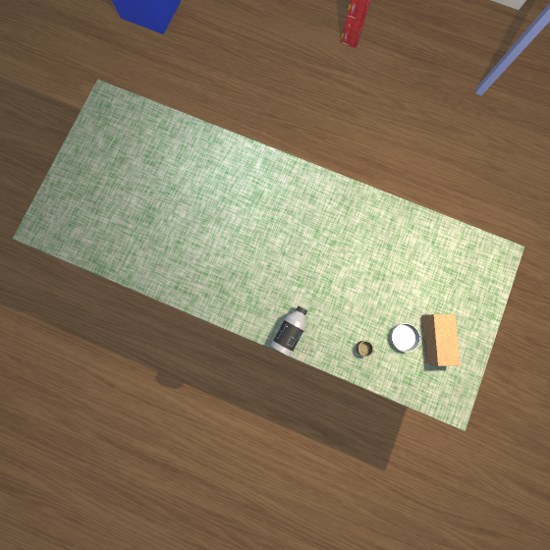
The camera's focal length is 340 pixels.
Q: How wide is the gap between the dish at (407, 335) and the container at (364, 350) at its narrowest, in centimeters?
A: 5.7
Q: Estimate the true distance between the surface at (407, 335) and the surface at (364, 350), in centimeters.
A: 12.7
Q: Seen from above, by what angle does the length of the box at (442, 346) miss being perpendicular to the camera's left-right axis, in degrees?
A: 1
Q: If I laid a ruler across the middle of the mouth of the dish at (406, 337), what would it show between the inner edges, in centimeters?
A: 7.5
